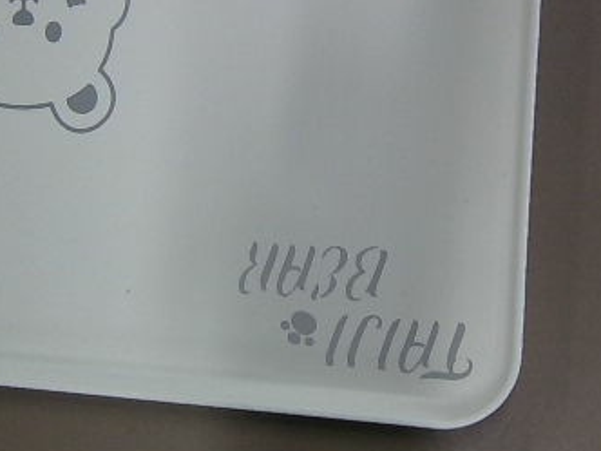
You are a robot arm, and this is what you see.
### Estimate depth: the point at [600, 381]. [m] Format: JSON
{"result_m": 0.349}

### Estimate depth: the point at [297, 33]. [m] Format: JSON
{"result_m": 0.366}

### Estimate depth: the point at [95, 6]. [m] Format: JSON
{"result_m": 0.384}

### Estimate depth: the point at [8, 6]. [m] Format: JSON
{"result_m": 0.392}

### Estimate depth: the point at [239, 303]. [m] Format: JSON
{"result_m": 0.378}

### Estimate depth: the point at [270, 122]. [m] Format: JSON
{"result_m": 0.371}

